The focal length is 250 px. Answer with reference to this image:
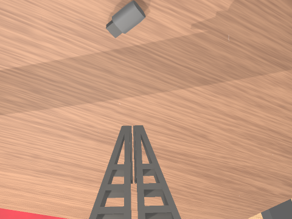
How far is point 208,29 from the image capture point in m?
0.226

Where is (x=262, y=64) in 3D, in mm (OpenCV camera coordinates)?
(117, -45, 258)

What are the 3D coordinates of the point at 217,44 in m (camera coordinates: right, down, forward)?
(0.067, -0.061, 0.238)

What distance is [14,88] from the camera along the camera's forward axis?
26.1 centimetres

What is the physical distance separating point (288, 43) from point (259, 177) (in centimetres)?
26.4

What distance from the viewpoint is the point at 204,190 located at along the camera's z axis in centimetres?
45.7

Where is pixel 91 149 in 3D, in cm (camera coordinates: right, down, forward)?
(-7.8, 5.7, 34.9)

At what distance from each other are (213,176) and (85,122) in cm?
23.9

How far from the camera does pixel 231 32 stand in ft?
0.753

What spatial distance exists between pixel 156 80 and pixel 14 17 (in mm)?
144

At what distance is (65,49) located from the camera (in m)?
0.231

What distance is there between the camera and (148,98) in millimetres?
284

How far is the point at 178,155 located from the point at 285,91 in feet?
0.534

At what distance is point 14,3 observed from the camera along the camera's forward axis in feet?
0.646

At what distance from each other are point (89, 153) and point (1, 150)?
0.125 meters

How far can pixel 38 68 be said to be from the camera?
244 millimetres

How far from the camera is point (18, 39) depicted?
22.0 cm
